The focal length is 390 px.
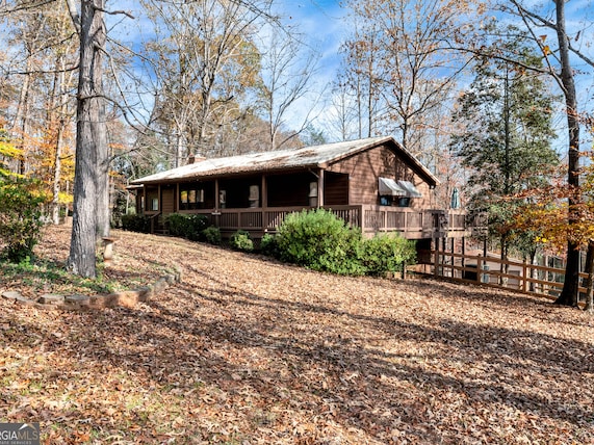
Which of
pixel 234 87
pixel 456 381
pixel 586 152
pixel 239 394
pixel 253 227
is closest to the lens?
pixel 239 394

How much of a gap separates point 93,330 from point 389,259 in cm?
995

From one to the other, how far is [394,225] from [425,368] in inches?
391

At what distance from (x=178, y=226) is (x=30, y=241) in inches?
449

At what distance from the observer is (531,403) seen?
4888 millimetres

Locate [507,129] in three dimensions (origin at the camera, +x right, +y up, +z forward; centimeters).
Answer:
(974, 431, 1765)

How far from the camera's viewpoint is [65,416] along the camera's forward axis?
342 cm

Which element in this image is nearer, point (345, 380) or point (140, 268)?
point (345, 380)

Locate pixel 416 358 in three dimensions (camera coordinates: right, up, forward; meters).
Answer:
(1.85, -2.10, 5.93)

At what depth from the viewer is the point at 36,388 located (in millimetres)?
3760

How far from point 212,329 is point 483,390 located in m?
3.99

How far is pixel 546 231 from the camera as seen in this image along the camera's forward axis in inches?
424

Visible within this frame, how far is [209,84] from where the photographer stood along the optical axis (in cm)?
2676

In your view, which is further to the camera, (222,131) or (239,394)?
(222,131)

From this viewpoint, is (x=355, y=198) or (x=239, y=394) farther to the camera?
(x=355, y=198)

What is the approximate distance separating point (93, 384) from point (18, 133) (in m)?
25.5

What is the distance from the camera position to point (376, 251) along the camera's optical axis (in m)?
13.1

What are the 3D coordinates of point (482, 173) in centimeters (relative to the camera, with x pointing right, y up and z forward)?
(914, 244, 1884)

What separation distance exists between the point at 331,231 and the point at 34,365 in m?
9.61

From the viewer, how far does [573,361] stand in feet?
21.7

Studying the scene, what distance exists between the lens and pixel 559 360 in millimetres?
6568

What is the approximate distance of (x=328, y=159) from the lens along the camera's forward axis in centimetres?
1509

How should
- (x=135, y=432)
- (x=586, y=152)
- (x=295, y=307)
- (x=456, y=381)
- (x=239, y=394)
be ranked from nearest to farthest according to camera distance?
(x=135, y=432) < (x=239, y=394) < (x=456, y=381) < (x=295, y=307) < (x=586, y=152)
